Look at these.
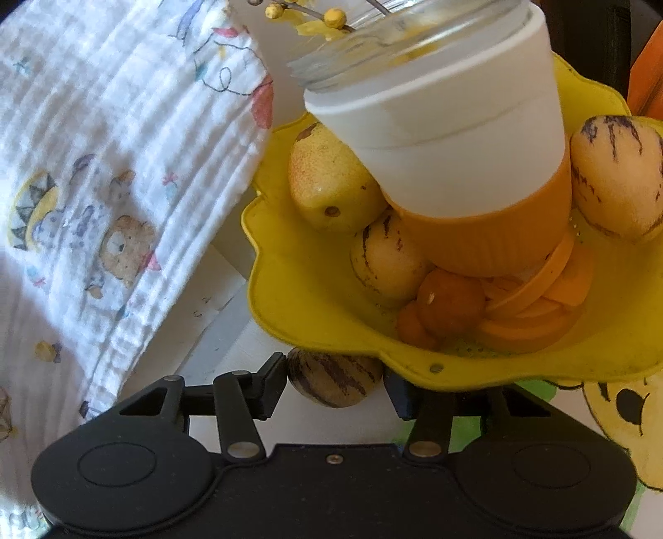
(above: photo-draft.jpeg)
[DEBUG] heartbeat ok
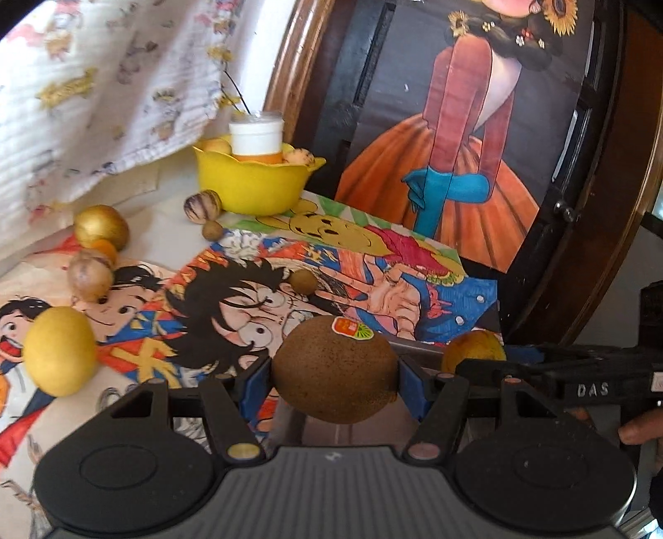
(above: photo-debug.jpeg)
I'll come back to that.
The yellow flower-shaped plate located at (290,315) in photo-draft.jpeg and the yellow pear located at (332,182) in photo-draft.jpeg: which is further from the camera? the yellow pear
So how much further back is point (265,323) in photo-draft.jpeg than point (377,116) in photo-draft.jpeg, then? 25 mm
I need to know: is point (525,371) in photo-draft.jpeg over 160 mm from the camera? no
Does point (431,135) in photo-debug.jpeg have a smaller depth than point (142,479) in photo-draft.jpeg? no
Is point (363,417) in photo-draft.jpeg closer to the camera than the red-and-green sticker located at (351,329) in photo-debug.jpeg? no
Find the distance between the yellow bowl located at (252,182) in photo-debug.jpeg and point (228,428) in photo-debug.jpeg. 391 mm
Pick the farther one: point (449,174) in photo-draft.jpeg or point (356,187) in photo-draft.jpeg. point (356,187) in photo-draft.jpeg
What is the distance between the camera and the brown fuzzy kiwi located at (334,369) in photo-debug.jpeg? 121 mm
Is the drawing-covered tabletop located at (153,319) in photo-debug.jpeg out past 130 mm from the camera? yes
